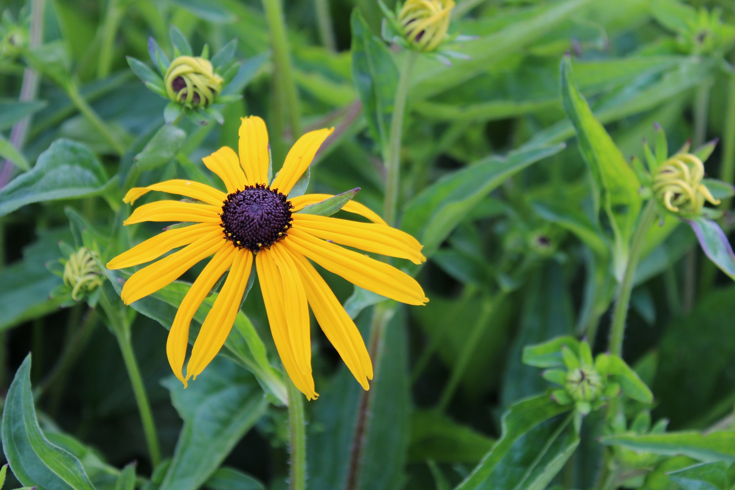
| grip width for the yellow flower at 270,253 | 6.4 cm. |
| real length of the elongated yellow petal at 280,322 | 3.1 cm. |
| gripper opening for the green stem at 133,375 | 0.3 cm. |
| width across the flower disc floret at 256,217 | 1.5 cm. |
| farther target (the elongated yellow petal at 280,322, the green stem at 133,375) | The green stem. |
